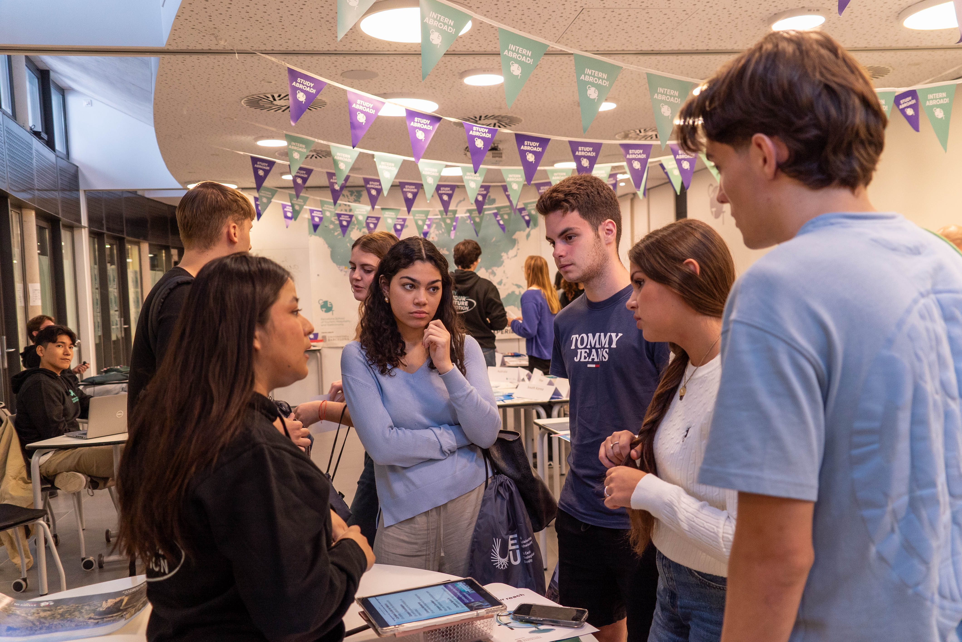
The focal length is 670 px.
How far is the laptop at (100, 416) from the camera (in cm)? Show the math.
Edges: (65, 434), (127, 427)
Physical size across the line of sight ≈ 38.6 cm
Size in the image = √((127 - 65)² + (434 - 427)²) = 62 px
Distance = focal length · physical size / size in the image = 670 · 38.6 / 62 = 417.1 cm
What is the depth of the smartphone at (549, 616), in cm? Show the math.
Edges: (513, 610), (586, 618)
Physical size across the line of sight ≈ 15.4 cm
Size in the image = √((586 - 513)² + (618 - 610)²) = 73 px
Distance = focal length · physical size / size in the image = 670 · 15.4 / 73 = 141.3 cm
